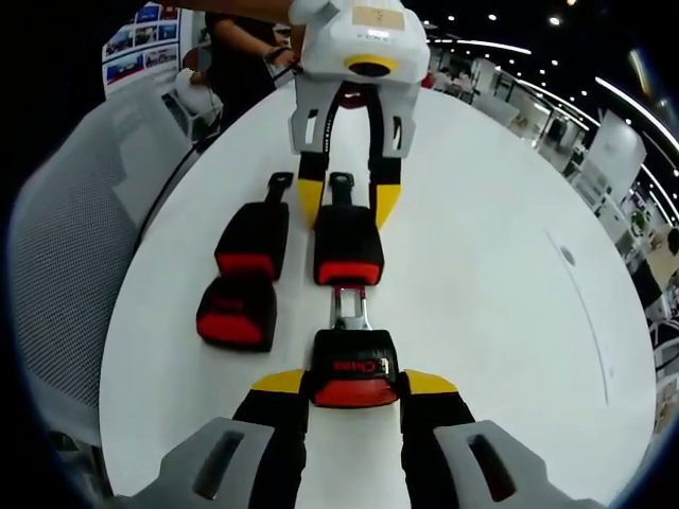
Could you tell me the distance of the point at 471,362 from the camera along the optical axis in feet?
0.483

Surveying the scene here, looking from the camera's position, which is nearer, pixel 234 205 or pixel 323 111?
pixel 323 111

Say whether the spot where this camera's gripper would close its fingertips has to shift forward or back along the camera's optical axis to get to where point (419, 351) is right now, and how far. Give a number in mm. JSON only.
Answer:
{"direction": "forward", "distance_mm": 26}

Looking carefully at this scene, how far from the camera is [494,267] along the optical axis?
20.9 centimetres

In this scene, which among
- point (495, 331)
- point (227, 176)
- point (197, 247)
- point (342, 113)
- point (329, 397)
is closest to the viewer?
point (329, 397)

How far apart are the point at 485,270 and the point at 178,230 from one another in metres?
0.335

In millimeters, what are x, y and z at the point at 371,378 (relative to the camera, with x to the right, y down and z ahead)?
(13, 60, 107)

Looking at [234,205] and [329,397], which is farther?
[234,205]

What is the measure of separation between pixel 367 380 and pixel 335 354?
0.073 ft

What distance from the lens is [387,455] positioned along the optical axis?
105 mm

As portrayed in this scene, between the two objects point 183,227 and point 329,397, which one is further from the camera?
point 183,227

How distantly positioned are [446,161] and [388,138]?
253 millimetres

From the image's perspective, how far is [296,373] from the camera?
0.320ft

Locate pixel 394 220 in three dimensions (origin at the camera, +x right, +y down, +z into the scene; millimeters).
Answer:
(50, -46, 233)

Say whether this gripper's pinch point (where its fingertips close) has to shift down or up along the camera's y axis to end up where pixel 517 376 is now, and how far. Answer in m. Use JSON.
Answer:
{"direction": "down", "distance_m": 0.039}

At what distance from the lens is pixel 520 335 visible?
162 mm

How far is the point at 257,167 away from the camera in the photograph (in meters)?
0.279

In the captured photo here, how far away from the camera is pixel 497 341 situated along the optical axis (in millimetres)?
158

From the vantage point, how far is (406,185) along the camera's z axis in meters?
0.280

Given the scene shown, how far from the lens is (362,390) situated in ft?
0.344

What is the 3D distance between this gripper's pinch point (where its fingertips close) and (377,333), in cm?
2.5

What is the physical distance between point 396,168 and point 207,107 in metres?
1.577

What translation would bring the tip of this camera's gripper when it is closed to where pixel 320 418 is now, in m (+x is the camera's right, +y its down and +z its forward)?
(-0.021, 0.037, -0.007)

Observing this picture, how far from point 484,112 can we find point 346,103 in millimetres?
1501

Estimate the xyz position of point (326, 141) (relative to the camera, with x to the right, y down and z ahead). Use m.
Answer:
(-0.017, -0.097, 0.160)

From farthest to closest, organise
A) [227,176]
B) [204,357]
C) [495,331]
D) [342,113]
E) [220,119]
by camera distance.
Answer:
[220,119] → [342,113] → [227,176] → [495,331] → [204,357]
